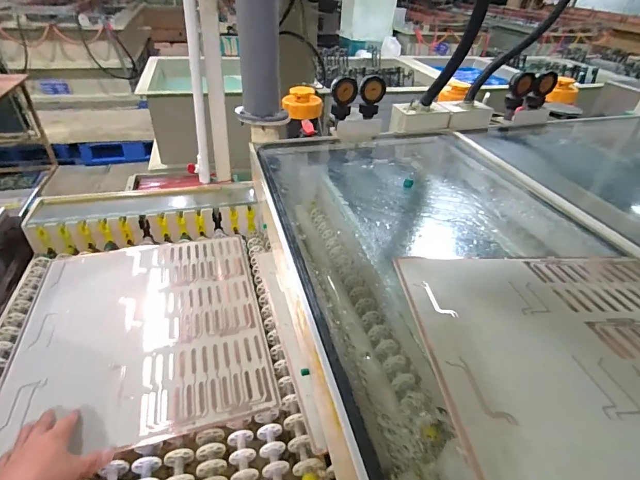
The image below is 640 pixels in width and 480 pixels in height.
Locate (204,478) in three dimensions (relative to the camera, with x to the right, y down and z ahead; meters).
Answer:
(-0.165, 0.342, 0.517)

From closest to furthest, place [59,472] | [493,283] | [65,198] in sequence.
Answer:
[59,472] < [493,283] < [65,198]

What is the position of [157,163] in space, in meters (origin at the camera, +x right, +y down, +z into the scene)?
(-1.013, -0.475, 2.249)

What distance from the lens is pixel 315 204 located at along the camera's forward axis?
101.9 cm

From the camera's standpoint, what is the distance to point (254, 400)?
0.590 meters

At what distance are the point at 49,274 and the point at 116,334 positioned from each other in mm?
260

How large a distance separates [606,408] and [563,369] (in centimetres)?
5.1

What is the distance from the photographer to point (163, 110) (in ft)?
6.948

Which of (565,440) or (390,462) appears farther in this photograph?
(390,462)

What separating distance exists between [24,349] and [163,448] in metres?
0.331

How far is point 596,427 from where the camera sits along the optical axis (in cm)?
34.2

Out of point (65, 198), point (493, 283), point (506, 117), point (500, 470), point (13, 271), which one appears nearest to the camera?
point (500, 470)

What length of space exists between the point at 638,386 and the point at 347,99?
0.924 m

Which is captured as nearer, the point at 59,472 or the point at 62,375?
the point at 59,472

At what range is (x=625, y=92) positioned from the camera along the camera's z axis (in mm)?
1498

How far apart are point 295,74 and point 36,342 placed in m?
1.933

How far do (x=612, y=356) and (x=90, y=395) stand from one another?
742mm

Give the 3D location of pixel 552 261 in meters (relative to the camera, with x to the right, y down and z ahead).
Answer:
(0.400, 0.037, 0.622)

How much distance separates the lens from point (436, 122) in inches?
45.31

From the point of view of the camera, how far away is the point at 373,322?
705 mm

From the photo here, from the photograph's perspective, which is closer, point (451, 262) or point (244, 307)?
point (451, 262)

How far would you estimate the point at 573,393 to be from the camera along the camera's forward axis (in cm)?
37.5

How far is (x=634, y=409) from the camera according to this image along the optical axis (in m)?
0.359
